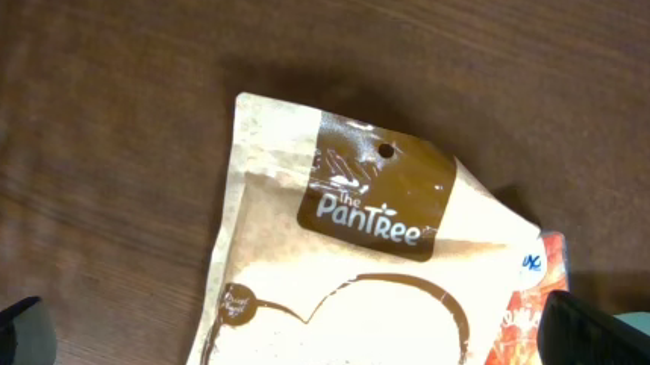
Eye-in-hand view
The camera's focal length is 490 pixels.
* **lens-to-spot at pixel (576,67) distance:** 279 mm
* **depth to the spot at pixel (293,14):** 273 mm
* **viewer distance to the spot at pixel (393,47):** 275 mm
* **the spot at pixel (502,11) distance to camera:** 276 mm
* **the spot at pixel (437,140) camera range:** 278 mm
